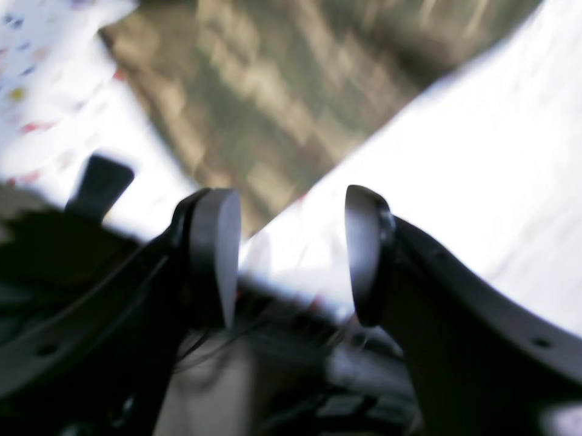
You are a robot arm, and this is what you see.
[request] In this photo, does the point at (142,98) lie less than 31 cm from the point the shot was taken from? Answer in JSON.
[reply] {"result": true}
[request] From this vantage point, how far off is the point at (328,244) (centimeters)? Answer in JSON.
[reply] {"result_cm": 22.2}
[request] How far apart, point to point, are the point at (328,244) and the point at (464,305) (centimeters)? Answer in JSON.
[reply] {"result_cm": 16.1}
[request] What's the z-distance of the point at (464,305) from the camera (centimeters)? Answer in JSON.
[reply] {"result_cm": 6.1}
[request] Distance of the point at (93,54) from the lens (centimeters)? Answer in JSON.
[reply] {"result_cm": 23.9}
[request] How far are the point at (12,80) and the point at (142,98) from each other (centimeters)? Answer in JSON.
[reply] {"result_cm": 9.0}
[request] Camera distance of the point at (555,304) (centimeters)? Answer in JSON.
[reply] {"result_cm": 22.4}
